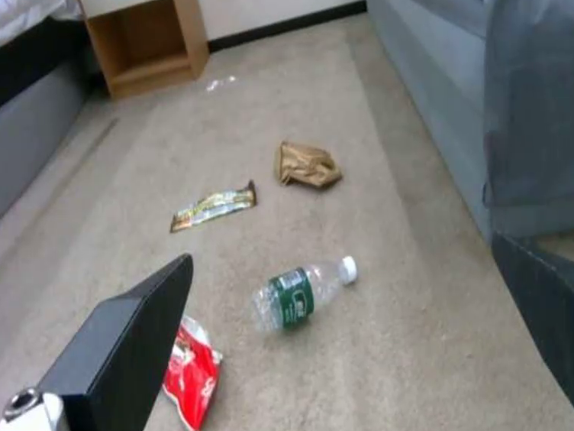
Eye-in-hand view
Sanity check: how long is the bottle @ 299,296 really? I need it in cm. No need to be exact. ~18 cm
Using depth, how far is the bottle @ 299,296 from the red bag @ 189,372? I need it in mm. ~173 mm
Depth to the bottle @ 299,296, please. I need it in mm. ~566 mm
